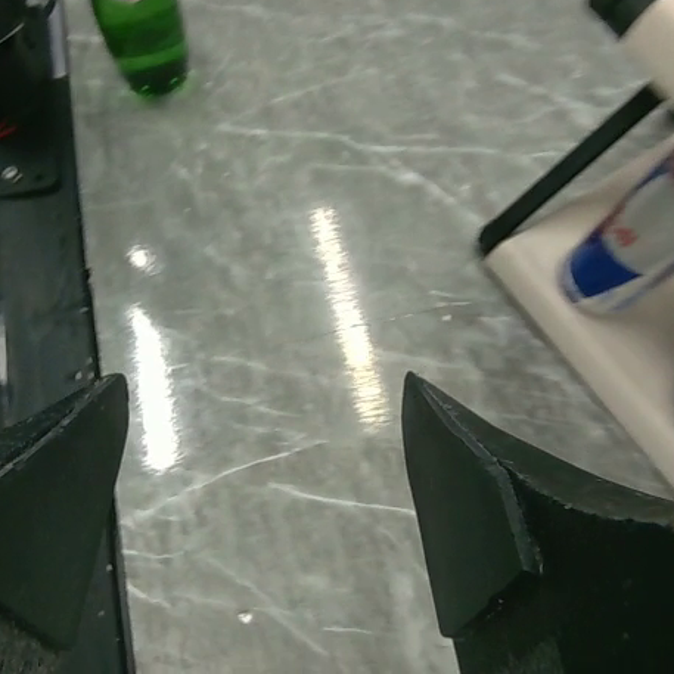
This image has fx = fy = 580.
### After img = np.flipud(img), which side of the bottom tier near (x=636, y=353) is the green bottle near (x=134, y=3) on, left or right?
Left

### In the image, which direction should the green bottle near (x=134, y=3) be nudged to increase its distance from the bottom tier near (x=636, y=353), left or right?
Left

